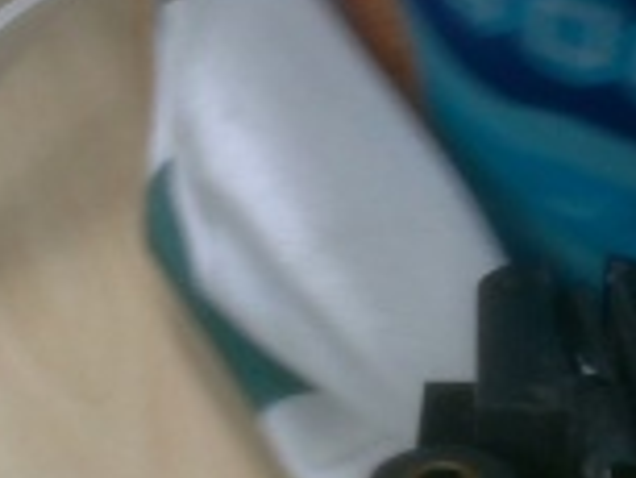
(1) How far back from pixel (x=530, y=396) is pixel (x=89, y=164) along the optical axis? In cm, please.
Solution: about 18.0 cm
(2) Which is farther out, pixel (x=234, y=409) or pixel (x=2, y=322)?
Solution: pixel (x=2, y=322)
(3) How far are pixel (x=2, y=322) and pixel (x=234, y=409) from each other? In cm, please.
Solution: about 6.7 cm
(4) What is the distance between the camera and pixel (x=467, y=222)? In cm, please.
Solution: about 13.0 cm
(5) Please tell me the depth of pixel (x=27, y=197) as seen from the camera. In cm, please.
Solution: about 25.4 cm
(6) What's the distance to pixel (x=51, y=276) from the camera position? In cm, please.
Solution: about 23.7 cm
